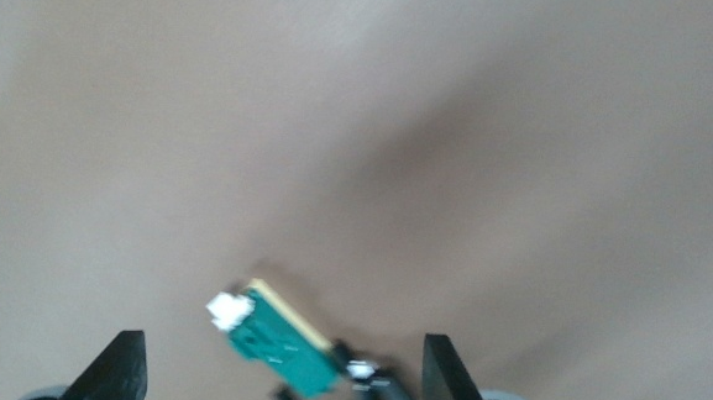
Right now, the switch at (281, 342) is 28.8 cm from the gripper tips.
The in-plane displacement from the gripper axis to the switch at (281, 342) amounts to 2.3 cm left and 12.7 cm down.
